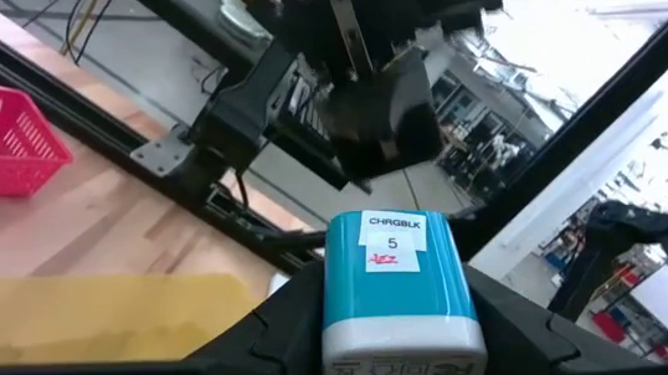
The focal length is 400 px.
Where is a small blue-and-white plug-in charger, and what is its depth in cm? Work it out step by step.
Pixel: (404, 344)
Edges: (324, 316), (476, 316)
Span in pixels = 476 - 324 = 152 px
Actual span ≈ 2.9 cm
Depth = focal length × actual span / span in pixels = 400 × 2.9 / 152 = 7.6 cm
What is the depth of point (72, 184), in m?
0.450
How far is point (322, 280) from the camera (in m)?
0.092
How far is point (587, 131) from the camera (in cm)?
41.8
